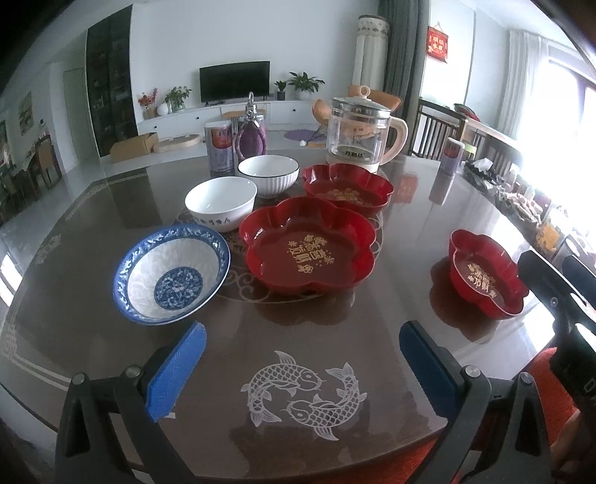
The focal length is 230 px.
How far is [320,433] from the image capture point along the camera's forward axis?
162mm

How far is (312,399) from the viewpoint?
0.187 m

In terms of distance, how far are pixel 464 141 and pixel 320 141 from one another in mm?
1534

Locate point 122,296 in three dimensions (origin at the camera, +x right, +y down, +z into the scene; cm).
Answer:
(-20.3, 4.6, 20.0)

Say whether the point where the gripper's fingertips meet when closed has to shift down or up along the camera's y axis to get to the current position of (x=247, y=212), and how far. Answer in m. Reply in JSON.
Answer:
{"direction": "up", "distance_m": 0.099}

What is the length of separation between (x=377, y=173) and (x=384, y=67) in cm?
259.5

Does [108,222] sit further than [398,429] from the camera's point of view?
Yes

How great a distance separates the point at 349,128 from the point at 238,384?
0.535 metres

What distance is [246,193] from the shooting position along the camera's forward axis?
1.170 feet

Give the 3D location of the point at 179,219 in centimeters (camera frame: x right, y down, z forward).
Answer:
(-22.3, -6.8, 37.5)

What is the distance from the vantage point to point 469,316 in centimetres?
25.4

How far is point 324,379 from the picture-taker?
0.203 meters

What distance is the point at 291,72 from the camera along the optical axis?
7.192 feet

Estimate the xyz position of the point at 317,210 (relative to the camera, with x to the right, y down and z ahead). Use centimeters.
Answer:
(2.5, -7.2, 35.8)

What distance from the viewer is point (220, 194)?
365 mm

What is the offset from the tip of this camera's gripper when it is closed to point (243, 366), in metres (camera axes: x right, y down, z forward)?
(-0.059, 0.076, 0.076)

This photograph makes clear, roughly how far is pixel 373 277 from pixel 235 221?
20.8cm

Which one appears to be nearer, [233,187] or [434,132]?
[233,187]

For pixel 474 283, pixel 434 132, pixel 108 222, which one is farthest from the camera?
pixel 434 132

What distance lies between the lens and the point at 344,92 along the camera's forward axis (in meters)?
2.451

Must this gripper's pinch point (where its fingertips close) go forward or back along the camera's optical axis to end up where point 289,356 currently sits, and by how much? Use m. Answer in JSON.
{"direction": "forward", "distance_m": 0.089}

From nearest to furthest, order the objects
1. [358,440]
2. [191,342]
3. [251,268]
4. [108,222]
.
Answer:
[191,342] → [358,440] → [251,268] → [108,222]

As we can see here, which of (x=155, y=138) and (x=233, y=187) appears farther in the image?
(x=155, y=138)

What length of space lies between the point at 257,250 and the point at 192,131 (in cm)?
290.4

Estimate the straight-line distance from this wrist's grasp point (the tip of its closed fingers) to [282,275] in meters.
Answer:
0.158

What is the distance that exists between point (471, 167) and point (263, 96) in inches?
101.51

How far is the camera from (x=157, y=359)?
6.9cm
